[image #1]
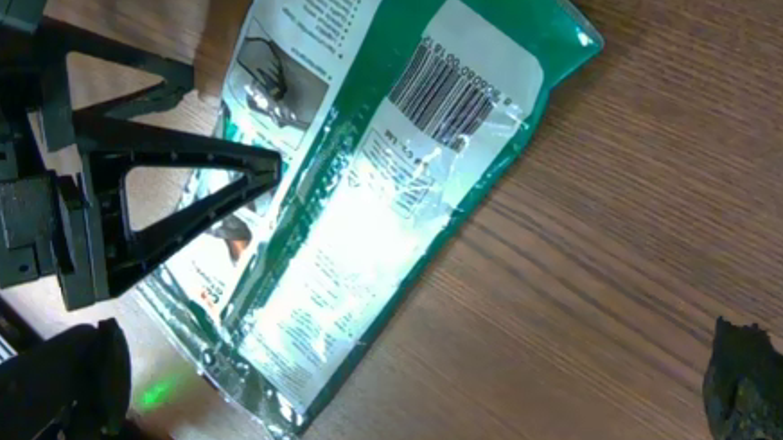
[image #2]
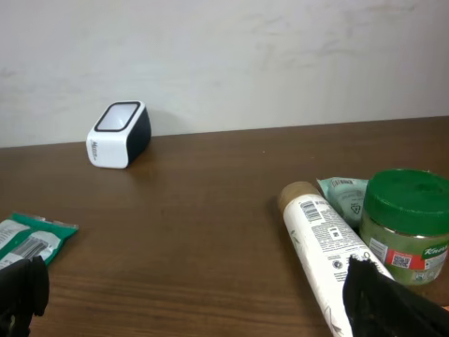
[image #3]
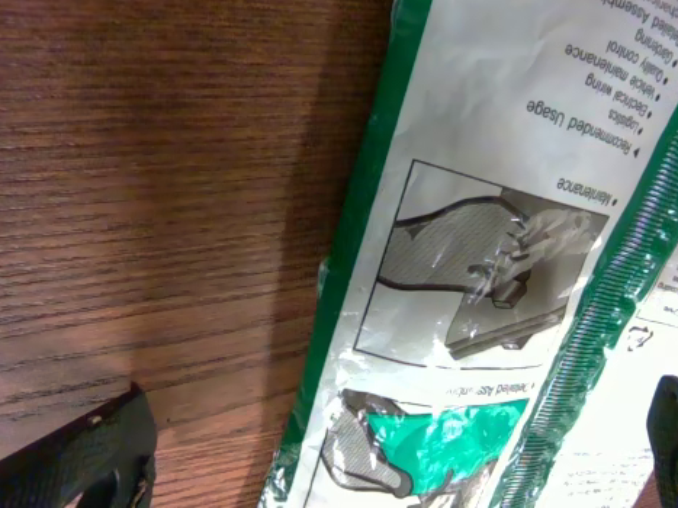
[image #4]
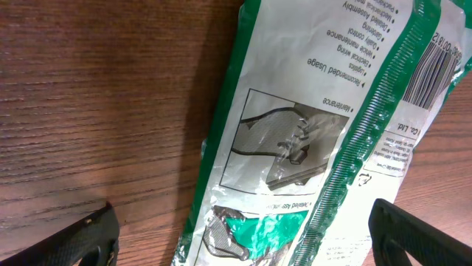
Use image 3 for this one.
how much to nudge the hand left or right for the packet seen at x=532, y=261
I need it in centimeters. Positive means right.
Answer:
+3.2
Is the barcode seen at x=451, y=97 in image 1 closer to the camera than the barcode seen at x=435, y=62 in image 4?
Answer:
no
